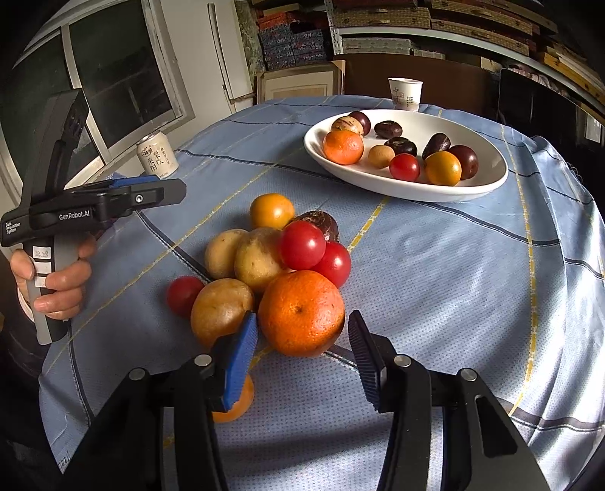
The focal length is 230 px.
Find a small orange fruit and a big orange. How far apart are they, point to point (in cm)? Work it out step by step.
Small orange fruit: at (343, 145), depth ≈ 22.4 cm
Big orange: at (301, 309), depth ≈ 10.8 cm
Gap across the image ≈ 14.9 cm
Depth gap = 22.4 − 10.8 = 11.6 cm
Straight-line distance = √(gap across the image² + depth gap²) = √(14.9² + 11.6²) = 18.9 cm
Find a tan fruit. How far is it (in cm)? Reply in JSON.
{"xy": [219, 309], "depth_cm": 11.4}
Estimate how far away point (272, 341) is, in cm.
11.1
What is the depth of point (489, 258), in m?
0.147
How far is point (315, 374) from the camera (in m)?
0.120
